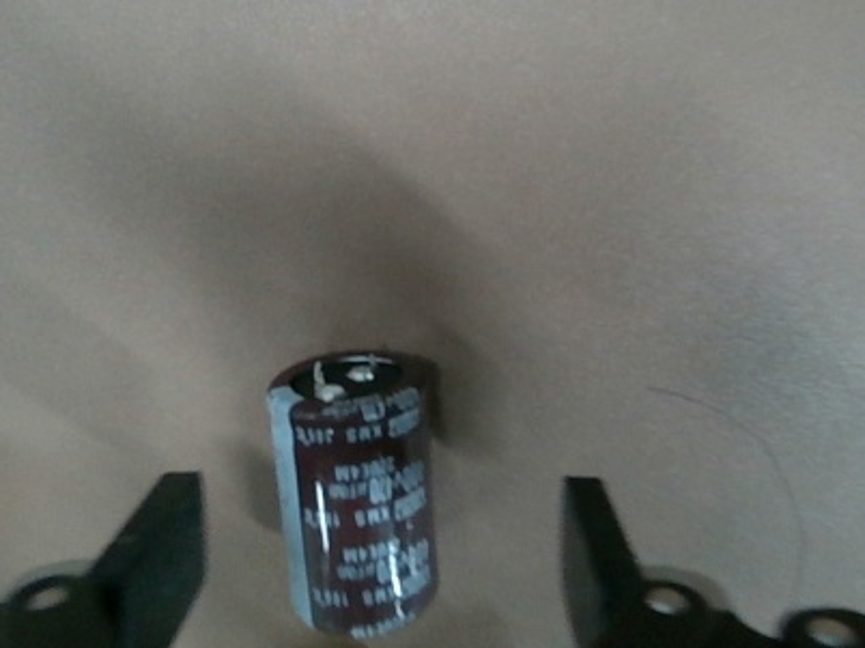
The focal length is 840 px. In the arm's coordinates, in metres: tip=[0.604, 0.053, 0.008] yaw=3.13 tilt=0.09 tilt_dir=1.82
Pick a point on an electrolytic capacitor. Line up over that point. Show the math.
Electrolytic capacitor: pixel (356, 498)
Spot straight below the gripper: (380, 539)
Gap right in the image ≈ -0.003 m
Gap up in the image ≈ 0.015 m
Image right, in the arm's axes = (cos(yaw), sin(yaw)) = (cos(3.13), sin(3.13)) = (-1.000, 0.012)
Image up, in the arm's axes = (-sin(yaw), cos(yaw)) = (-0.012, -1.000)
Move = gap right · image right + gap up · image up = -0.003 · (-1.000, 0.012) + 0.015 · (-0.012, -1.000) = (0.003, -0.015) m
New position = tip + move = (0.604, 0.053) + (0.003, -0.015) = (0.607, 0.038) m
Distance to move = √(0.003² + (-0.015)²) = 0.015 m
Lined up before moving (within 0.02 m)? 0.015 < 0.02, so yes
